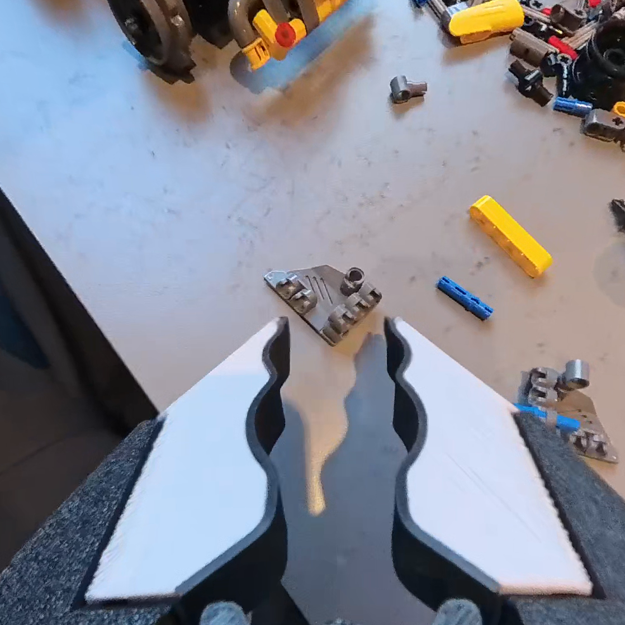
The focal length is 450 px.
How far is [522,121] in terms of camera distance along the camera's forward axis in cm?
21.1

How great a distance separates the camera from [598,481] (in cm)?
7.4

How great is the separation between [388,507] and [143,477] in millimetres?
99

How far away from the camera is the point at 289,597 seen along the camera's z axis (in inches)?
5.77

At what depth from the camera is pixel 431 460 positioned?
0.260 ft

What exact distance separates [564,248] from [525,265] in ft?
0.073

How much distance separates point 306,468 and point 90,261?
114 millimetres

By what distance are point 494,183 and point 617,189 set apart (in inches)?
2.19

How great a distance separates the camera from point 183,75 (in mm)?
218

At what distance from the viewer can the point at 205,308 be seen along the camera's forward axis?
0.177 m

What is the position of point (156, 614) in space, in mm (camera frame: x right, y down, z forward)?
(-20, 40, 56)

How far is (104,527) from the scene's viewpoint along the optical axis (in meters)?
0.069

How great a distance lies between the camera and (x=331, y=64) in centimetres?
22.2

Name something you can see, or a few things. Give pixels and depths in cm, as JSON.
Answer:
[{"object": "blue pin", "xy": [465, 298], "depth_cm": 17.3}, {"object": "yellow beam", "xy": [510, 236], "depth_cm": 18.1}]

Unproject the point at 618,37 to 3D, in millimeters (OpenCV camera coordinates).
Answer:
(137, -119, 208)
